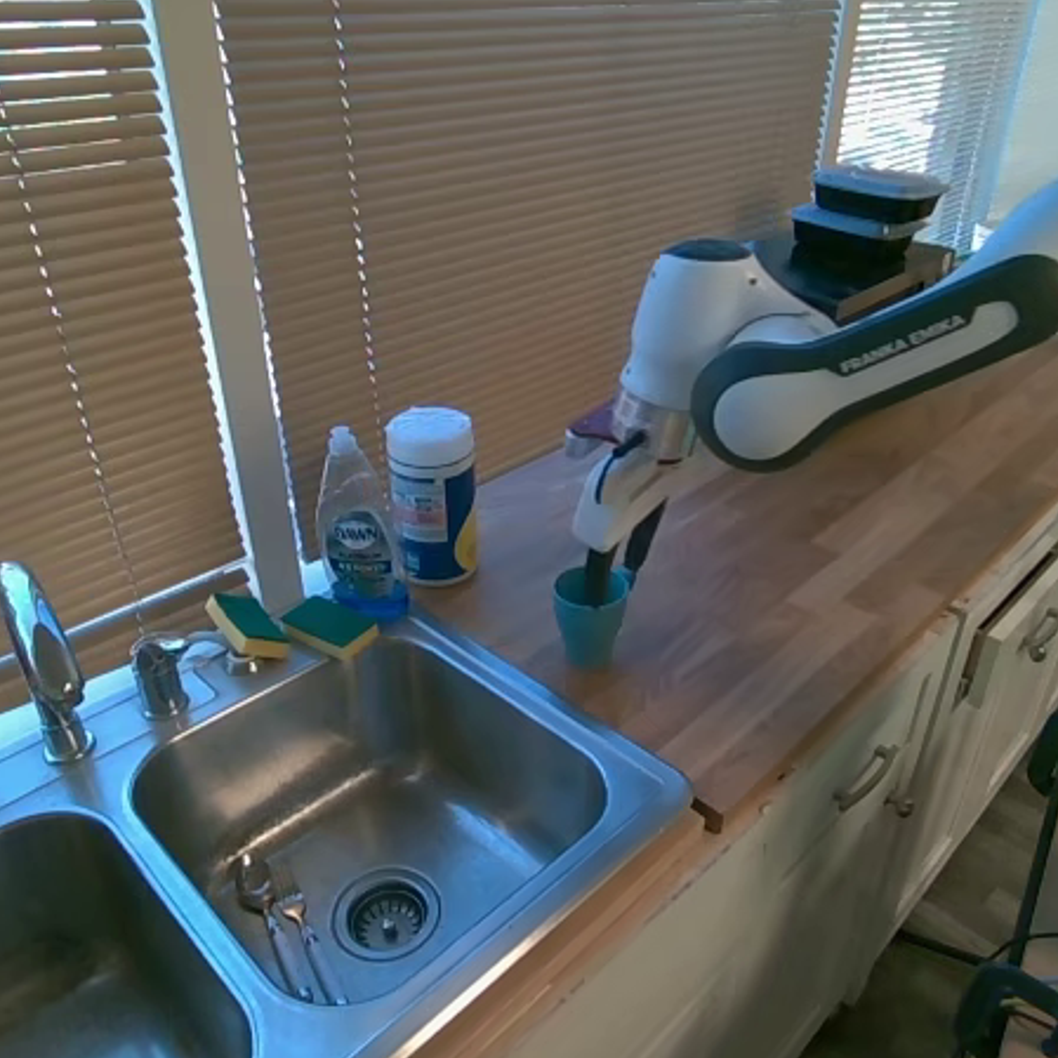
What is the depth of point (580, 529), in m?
0.833
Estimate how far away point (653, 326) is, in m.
0.782
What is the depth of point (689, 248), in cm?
77.6
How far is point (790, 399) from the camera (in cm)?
67.9
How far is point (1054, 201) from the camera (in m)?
0.632
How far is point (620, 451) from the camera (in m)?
0.804
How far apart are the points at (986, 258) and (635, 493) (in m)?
0.333
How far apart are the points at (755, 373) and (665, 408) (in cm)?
13.3
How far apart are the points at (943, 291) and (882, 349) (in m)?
0.053
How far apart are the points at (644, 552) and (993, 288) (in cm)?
44.0
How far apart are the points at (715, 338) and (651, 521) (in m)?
0.239
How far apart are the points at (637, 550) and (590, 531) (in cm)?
16.8
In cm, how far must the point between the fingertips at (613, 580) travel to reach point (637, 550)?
4.4
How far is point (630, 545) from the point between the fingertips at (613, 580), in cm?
4.5
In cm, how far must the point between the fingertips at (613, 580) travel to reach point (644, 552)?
4.6
